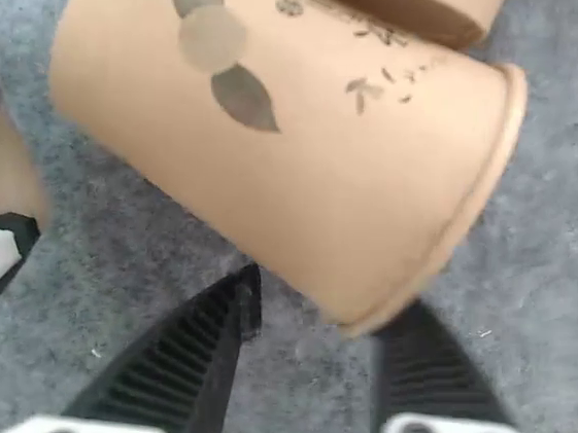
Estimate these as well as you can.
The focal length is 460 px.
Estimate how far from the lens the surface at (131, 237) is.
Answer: The surface at (131, 237) sits about 15.4 cm away.
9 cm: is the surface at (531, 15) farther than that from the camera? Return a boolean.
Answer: True
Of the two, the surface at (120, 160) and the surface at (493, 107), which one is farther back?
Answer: The surface at (120, 160), by depth.
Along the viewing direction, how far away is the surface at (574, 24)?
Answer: 15.6 cm.
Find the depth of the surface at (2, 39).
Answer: 14.2 cm.
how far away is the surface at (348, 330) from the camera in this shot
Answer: It's about 10.3 cm away.
